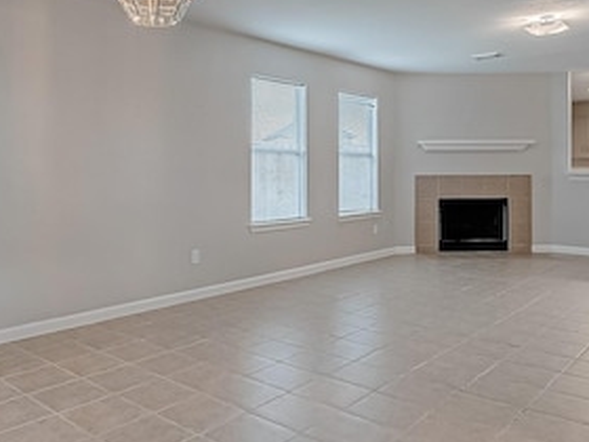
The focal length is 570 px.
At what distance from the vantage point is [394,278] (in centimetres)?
609

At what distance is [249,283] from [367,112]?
297 cm

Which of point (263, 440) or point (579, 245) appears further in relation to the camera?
point (579, 245)

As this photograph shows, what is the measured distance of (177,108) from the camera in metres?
4.72

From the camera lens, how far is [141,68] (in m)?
4.40

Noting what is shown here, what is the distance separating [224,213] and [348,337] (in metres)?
1.77

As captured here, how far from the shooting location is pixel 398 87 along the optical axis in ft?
25.2

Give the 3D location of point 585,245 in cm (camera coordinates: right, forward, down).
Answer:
(377, 783, 26)

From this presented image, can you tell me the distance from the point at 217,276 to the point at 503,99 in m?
4.82

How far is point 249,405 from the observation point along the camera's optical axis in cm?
292

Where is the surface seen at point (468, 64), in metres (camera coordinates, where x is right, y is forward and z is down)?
(2.11, 6.99, -1.95)

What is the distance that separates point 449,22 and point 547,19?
30.5 inches

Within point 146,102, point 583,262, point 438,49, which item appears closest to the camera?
point 146,102

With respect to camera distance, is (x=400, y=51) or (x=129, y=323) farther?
(x=400, y=51)

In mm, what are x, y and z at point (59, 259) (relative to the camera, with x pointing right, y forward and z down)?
(-1669, 4026, 262)

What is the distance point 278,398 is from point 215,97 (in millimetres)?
2910

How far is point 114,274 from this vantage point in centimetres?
440

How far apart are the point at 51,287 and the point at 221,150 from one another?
191cm

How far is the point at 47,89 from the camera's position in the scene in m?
3.82

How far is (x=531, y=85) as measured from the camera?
7.74 m

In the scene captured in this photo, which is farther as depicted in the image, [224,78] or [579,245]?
[579,245]

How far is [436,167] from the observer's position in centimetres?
782

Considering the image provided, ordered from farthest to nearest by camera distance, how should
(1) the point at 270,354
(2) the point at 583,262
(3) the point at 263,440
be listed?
1. (2) the point at 583,262
2. (1) the point at 270,354
3. (3) the point at 263,440
